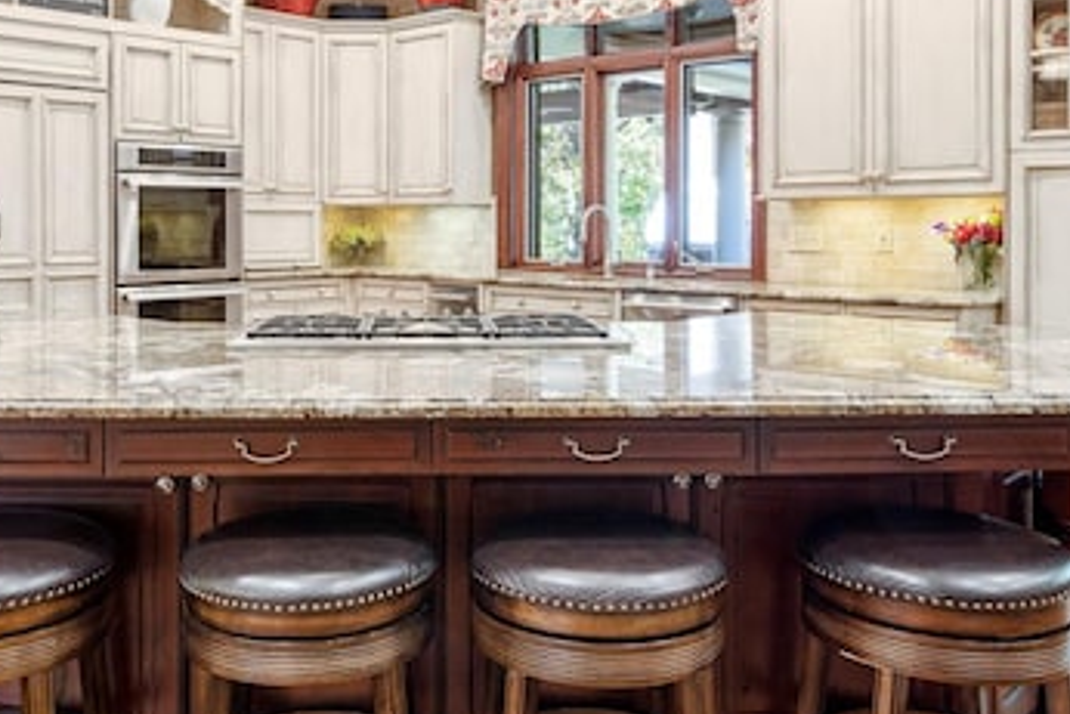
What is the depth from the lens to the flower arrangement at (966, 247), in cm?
432.8
